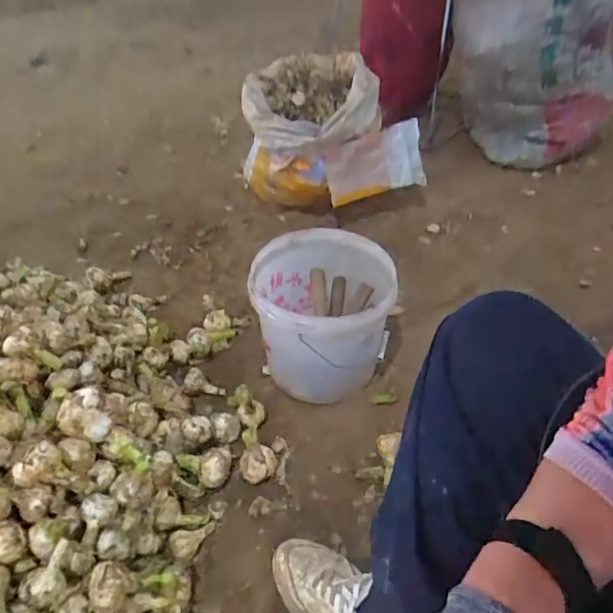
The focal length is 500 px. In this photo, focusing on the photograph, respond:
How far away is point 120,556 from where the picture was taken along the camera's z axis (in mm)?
667

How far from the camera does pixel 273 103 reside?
106.1 centimetres

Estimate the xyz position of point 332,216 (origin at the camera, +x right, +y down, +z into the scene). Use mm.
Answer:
(68, -233, 1279)

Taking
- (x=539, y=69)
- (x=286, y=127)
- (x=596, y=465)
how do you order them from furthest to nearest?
1. (x=539, y=69)
2. (x=286, y=127)
3. (x=596, y=465)

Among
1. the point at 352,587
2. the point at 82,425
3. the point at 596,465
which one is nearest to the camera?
the point at 596,465

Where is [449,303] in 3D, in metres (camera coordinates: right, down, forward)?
(0.304, -0.006, 1.057)

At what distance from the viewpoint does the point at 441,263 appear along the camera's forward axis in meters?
1.123

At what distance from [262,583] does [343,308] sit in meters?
0.467

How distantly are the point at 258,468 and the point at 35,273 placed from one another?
1.984ft

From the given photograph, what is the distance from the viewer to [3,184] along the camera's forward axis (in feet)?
4.208

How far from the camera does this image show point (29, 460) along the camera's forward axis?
63.3cm

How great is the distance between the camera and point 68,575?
628 millimetres

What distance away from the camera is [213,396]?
92.2 centimetres

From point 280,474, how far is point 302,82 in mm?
832

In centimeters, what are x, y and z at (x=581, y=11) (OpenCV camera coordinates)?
(63.2, -68.0, 114.2)

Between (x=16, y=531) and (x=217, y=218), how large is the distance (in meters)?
0.872

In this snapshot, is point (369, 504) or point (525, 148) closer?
point (369, 504)

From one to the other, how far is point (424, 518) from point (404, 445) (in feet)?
0.257

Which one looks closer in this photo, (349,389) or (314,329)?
(314,329)

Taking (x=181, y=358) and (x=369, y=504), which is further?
(x=181, y=358)

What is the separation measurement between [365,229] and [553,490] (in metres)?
0.957

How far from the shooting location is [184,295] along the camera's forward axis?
42.72 inches

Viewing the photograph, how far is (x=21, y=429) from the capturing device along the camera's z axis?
0.694m
